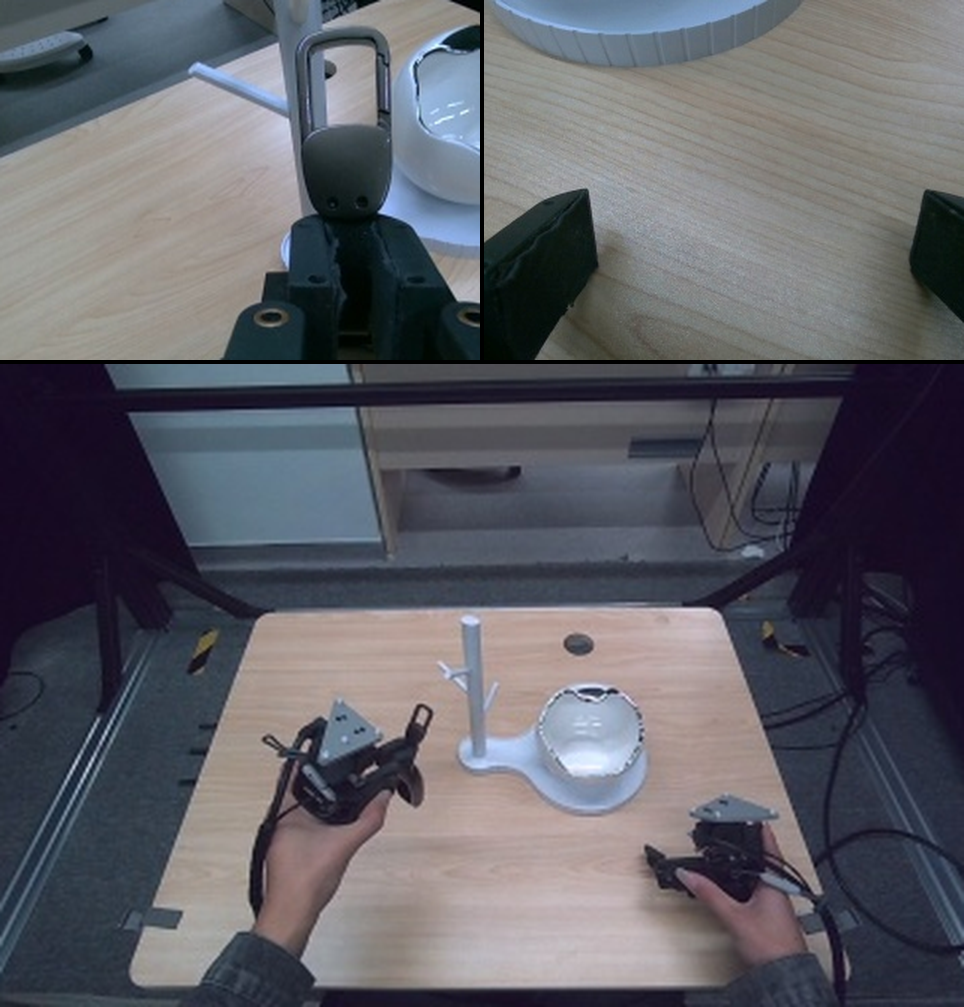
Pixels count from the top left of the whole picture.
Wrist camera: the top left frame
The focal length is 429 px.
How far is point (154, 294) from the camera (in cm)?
31.5
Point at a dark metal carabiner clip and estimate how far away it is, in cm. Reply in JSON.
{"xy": [345, 138], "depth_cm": 11.0}
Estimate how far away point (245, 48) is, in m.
1.716
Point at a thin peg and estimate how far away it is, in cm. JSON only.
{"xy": [233, 83], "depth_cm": 20.5}
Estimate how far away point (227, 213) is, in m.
0.361
